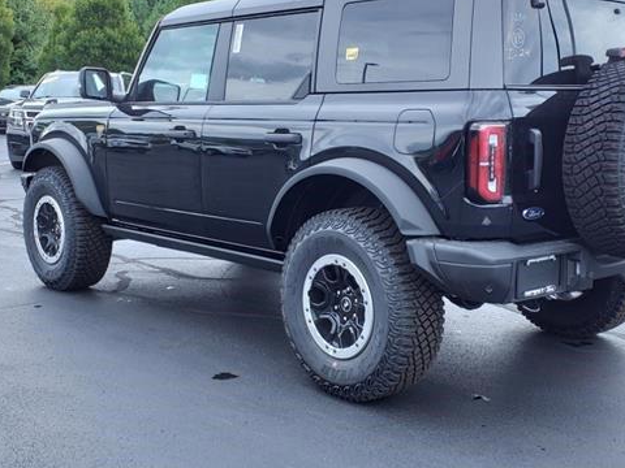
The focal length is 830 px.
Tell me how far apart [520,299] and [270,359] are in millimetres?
1723

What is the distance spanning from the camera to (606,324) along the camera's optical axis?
16.6 feet

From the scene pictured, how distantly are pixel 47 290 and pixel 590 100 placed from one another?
14.7 feet

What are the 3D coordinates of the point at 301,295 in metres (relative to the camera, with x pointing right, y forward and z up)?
(-0.06, 4.37, -0.32)

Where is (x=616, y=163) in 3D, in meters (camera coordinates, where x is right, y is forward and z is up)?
(1.33, 3.58, 0.31)

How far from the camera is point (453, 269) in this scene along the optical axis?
3.73 metres

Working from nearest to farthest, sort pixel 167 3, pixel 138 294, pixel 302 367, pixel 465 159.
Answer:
pixel 465 159 < pixel 302 367 < pixel 138 294 < pixel 167 3

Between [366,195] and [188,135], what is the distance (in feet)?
4.61

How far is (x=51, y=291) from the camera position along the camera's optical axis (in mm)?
6483

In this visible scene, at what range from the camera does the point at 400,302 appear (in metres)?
3.92

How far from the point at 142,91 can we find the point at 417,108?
2634mm

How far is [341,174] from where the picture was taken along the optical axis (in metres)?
4.11

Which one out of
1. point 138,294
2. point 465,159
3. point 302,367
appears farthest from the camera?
point 138,294

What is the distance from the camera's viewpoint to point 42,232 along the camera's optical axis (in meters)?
6.62

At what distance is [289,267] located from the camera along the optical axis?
4.40 metres

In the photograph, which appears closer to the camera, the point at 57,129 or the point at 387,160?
the point at 387,160

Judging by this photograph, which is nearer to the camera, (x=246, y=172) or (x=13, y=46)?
(x=246, y=172)

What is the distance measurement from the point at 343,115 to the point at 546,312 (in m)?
2.10

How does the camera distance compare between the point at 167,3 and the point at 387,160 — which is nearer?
the point at 387,160

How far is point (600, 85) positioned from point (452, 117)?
2.31 feet

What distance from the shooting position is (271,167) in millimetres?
4640

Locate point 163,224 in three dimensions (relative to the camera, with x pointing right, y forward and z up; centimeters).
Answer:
(-100, 563, 7)

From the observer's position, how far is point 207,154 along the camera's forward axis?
5072 mm
